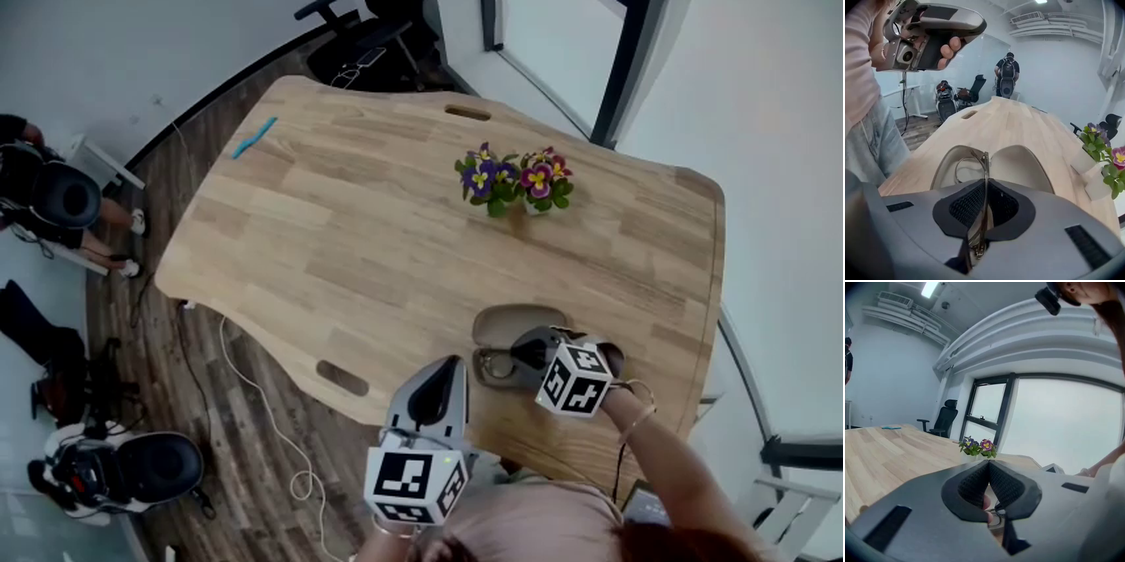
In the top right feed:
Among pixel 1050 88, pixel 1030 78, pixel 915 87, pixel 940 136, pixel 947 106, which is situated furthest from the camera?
pixel 1030 78

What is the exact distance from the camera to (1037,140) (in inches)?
10.49

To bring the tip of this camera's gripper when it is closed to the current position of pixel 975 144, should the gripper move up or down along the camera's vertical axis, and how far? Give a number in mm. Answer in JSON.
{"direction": "up", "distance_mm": 41}

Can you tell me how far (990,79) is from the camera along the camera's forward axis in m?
2.36

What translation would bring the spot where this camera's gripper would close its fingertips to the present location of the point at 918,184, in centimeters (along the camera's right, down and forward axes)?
(-11.4, 2.7, 0.7)

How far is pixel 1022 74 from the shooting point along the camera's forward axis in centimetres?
212.6

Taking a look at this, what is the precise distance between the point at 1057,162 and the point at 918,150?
0.38 m

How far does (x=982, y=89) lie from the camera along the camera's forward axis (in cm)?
245.9

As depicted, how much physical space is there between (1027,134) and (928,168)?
0.32 m

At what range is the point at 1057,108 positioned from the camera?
5.454 ft

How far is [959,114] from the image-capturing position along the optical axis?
0.35 meters

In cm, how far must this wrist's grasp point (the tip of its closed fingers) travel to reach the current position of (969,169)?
3.3

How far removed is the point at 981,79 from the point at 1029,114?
205.4 cm

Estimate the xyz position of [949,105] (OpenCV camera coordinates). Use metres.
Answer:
(-0.575, -0.557, 1.210)

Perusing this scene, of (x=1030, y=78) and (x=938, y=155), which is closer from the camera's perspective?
(x=938, y=155)

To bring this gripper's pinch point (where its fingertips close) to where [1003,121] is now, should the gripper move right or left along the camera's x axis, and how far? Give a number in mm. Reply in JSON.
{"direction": "right", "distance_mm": 86}

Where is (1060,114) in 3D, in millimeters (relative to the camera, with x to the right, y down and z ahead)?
(1954, -658, 1654)

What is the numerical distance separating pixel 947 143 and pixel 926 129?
156.3 centimetres

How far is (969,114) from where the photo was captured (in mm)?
365

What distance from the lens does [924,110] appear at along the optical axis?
6.135ft

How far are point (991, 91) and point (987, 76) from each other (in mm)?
509

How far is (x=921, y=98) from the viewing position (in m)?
1.69

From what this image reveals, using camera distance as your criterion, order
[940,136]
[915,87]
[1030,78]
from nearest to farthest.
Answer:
[940,136] → [915,87] → [1030,78]

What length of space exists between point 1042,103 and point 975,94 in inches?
75.25

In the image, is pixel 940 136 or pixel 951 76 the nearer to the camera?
pixel 940 136

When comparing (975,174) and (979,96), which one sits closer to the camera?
(975,174)

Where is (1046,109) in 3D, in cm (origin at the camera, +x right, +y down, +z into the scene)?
(174.6, -85.3, 192.6)
